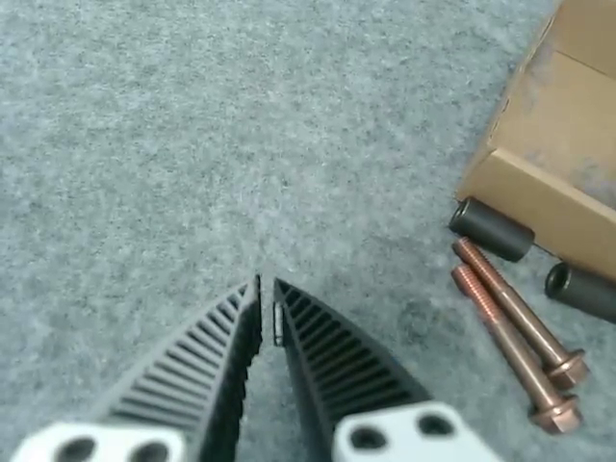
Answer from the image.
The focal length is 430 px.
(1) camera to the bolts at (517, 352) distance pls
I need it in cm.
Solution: 16.9
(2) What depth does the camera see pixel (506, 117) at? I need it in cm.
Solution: 23.0
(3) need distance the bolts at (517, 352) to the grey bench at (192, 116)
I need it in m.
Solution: 0.177
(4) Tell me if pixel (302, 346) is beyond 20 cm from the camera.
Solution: No.
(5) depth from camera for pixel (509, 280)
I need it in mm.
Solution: 188
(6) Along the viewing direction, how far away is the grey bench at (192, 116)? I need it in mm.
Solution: 212
